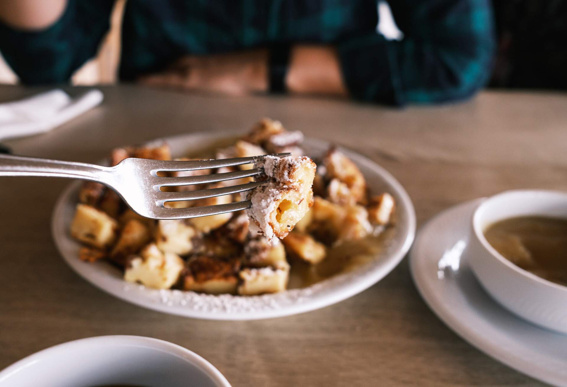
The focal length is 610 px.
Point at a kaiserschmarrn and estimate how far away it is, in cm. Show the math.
Pixel: (242, 236)
Edge pixels: (78, 241), (392, 198)
Apparent size = sqrt((392 - 78)**2 + (241 - 198)**2) = 317 px
Actual size ~ 20.1 cm
Distance from the camera = focal length * actual size / apparent size = 610 * 20.1 / 317 = 38.7 cm
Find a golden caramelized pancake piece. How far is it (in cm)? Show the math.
Pixel: (281, 195)
Edge pixels: (264, 235), (299, 158)
Apparent size = sqrt((299 - 264)**2 + (235 - 158)**2) = 85 px
Actual size ~ 4.0 cm
Distance from the camera = focal length * actual size / apparent size = 610 * 4.0 / 85 = 28.7 cm
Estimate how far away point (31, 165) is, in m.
0.238
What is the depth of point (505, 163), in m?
0.559
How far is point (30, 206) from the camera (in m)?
0.456
